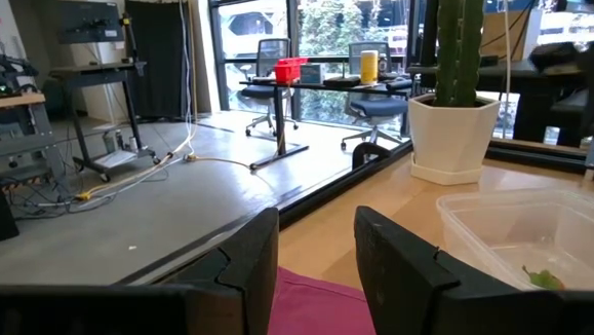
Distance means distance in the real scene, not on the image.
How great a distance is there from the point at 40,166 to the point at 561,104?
2926 millimetres

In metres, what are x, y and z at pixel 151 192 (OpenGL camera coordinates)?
(-1.081, -0.186, -2.425)

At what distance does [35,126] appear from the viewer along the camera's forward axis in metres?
2.125

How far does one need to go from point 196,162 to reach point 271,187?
909mm

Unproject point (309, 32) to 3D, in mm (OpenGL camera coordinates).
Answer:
(133, 1500, -3684)

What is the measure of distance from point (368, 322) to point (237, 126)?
12.740 feet

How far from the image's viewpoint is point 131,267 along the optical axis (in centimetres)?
161.0

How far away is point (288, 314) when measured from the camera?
0.272 metres

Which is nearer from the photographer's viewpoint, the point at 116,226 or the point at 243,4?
the point at 116,226

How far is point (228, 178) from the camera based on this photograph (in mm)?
2630

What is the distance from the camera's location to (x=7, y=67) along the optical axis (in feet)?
6.355

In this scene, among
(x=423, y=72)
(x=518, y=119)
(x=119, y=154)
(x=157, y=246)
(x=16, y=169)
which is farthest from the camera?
(x=119, y=154)

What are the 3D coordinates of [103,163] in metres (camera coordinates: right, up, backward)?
(-1.607, 0.030, -2.689)

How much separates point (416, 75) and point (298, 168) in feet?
5.569

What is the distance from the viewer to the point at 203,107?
440.9cm

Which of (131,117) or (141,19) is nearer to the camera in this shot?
(131,117)

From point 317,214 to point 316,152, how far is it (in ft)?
8.655

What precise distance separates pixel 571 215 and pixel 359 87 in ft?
5.503

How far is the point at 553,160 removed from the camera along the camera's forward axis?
61.3 centimetres

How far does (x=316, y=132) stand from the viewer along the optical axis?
11.977 feet

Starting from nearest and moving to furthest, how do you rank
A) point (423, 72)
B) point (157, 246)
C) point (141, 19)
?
point (423, 72)
point (157, 246)
point (141, 19)

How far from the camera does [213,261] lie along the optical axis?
6.9cm

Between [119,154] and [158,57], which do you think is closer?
[119,154]
